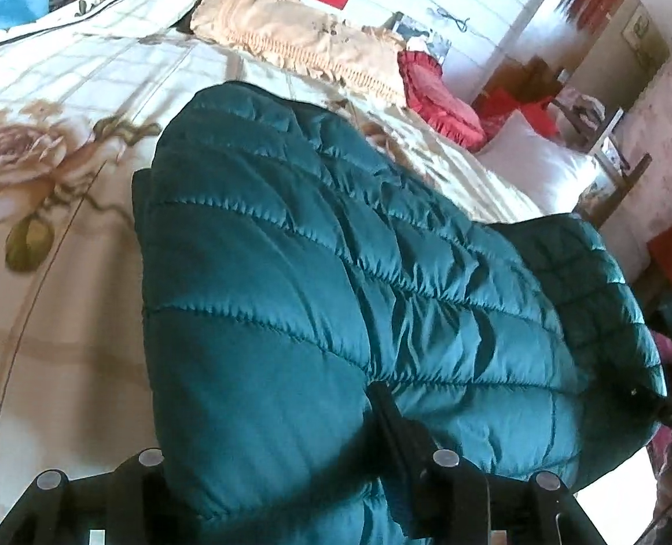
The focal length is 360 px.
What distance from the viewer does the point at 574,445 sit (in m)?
0.17

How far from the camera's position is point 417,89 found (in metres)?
0.99

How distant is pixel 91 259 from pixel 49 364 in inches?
3.08

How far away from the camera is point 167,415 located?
2.93 inches

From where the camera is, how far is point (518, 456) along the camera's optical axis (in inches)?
5.57

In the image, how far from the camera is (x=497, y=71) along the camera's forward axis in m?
1.18

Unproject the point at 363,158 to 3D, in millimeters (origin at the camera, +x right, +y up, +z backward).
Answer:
(16, 64, -194)

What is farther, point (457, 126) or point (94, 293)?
point (457, 126)

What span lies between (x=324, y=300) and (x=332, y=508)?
2.49 inches

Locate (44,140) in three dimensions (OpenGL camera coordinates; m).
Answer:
(-0.268, 0.137, -0.237)

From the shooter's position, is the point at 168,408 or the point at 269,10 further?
the point at 269,10

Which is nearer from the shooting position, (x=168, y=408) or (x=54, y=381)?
(x=168, y=408)

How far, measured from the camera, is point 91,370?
0.493 feet

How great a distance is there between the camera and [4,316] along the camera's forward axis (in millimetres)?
138

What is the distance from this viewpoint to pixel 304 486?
82 mm

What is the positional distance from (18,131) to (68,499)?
36.3 centimetres

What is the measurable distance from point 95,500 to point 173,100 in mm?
435

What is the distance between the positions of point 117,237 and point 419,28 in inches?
51.64

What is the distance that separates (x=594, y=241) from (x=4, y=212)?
513 mm

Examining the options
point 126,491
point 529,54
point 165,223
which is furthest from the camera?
point 529,54

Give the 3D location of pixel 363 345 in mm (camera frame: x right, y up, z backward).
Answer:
(9, -24, -115)

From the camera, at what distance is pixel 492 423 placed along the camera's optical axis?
137 mm

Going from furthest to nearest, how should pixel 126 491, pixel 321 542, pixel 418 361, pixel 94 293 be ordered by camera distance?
pixel 94 293, pixel 418 361, pixel 321 542, pixel 126 491
